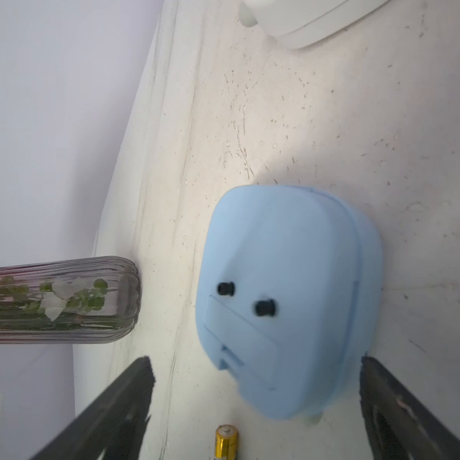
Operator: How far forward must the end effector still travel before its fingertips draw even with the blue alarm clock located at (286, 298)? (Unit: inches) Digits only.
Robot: 0.7
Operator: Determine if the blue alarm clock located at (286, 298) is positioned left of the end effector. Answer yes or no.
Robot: no
